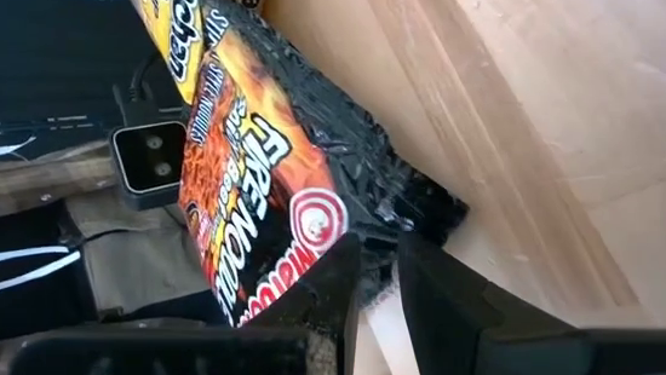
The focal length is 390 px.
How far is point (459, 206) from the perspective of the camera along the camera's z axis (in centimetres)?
11.1

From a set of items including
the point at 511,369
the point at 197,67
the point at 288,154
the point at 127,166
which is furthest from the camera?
the point at 127,166

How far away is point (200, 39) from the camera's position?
16.3 centimetres

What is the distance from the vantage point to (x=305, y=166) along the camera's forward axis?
0.128m

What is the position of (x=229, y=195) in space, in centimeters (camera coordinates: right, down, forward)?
(-4.3, 0.3, 16.5)

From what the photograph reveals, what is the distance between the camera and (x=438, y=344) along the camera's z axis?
7.4 cm

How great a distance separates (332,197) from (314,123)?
0.024 m

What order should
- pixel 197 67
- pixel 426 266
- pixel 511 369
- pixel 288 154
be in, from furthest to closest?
1. pixel 197 67
2. pixel 288 154
3. pixel 426 266
4. pixel 511 369

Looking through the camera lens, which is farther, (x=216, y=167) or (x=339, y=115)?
(x=216, y=167)

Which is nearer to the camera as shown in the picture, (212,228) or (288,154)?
(288,154)

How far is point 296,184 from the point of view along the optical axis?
0.433 feet

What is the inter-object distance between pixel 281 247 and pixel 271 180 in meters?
0.024

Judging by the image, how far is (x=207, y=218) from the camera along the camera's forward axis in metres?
0.183

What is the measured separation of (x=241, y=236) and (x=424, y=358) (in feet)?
0.321

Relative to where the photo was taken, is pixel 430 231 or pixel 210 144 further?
pixel 210 144

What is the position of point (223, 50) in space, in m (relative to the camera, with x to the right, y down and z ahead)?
(-0.043, -0.054, 0.151)

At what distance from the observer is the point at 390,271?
11.9cm

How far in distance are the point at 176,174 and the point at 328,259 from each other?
0.186m

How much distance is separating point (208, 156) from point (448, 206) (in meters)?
0.112

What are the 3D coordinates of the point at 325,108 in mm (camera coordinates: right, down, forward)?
(-2, -25, 123)

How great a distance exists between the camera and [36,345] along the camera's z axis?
0.035 m

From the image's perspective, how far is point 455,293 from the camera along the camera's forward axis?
0.069 metres

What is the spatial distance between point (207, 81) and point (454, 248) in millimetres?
120
